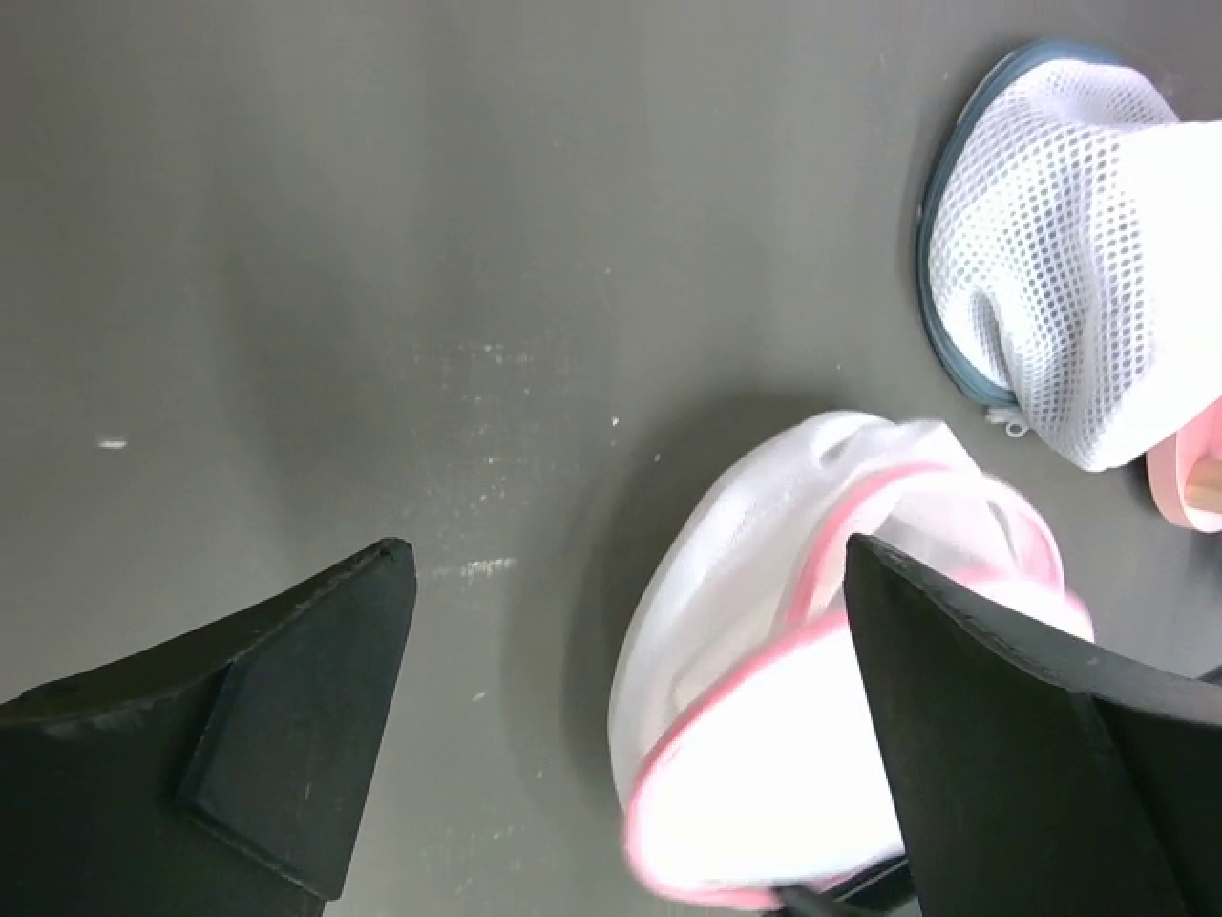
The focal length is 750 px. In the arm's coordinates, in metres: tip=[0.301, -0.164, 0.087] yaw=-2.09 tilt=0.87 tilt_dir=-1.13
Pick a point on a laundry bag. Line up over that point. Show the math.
Laundry bag: at (753, 791)
Where the gripper would land: (479, 487)
Offset right in the image: about 0.059 m
Offset up in the image: about -0.089 m
Image right, in the arm's axes = (cos(yaw), sin(yaw)) = (cos(-2.09), sin(-2.09)) = (-0.496, -0.868)
Image up, in the arm's axes = (-sin(yaw), cos(yaw)) = (0.868, -0.496)
Move = offset right * image right + offset up * image up = 0.059 * (-0.496, -0.868) + (-0.089) * (0.868, -0.496) = (-0.107, -0.007) m
New position = tip + move = (0.301, -0.164) + (-0.107, -0.007) = (0.194, -0.171) m
Distance to move = sqrt((-0.107)^2 + (-0.007)^2) = 0.107 m
Lined up before moving (within 0.02 m)? 0.107 >= 0.02, so no
